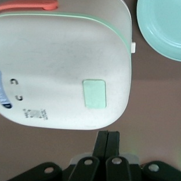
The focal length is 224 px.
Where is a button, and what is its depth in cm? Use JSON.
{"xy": [94, 94], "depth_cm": 25.8}
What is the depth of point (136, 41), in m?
0.426
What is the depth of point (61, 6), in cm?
26.3
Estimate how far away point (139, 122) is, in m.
0.548
